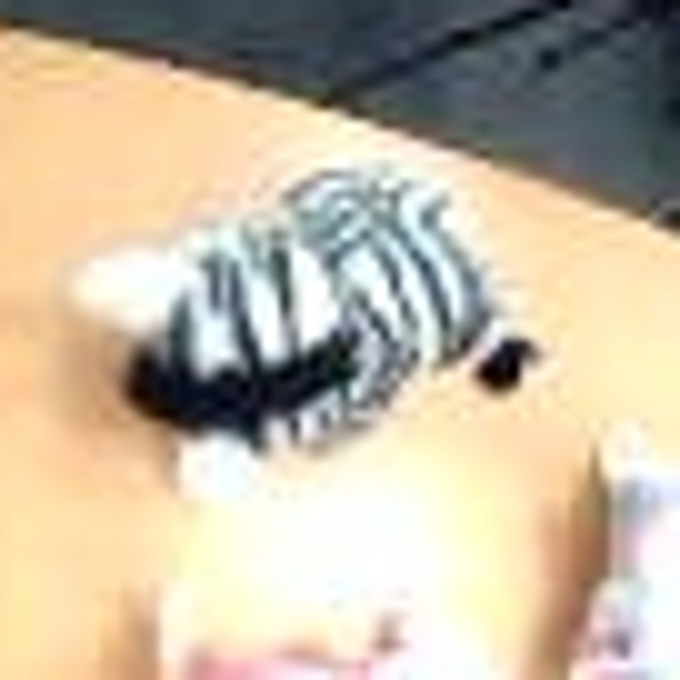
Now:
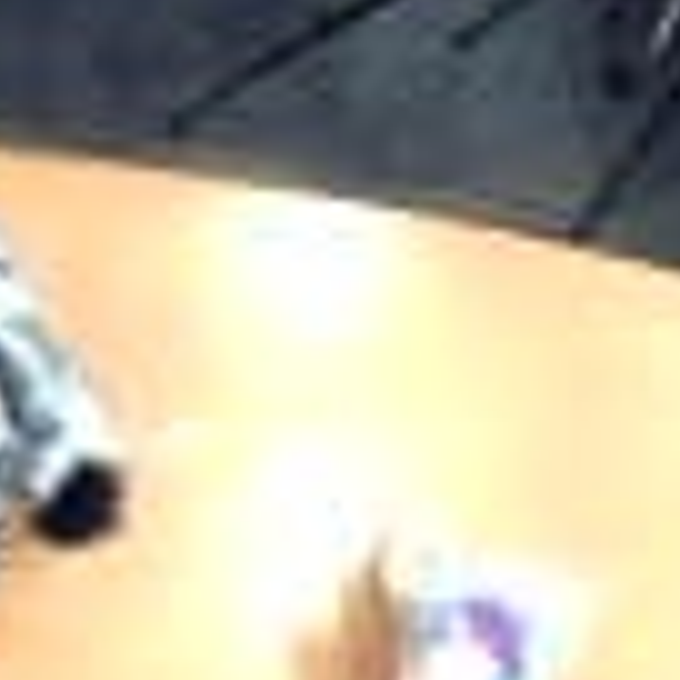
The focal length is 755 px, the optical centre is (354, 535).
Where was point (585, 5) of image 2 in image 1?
[656, 41]
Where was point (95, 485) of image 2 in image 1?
[513, 356]
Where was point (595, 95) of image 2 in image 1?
[660, 124]
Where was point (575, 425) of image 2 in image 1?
out of view
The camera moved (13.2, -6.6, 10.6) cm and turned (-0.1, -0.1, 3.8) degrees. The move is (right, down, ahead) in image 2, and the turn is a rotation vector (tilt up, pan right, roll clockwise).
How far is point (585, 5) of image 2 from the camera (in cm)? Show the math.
In image 1: (656, 41)
Lens distortion: too large to triangulate
Depth ≈ 143.9 cm
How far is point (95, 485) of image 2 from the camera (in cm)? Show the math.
In image 1: (513, 356)
Lens distortion: too large to triangulate
Depth ≈ 19.6 cm
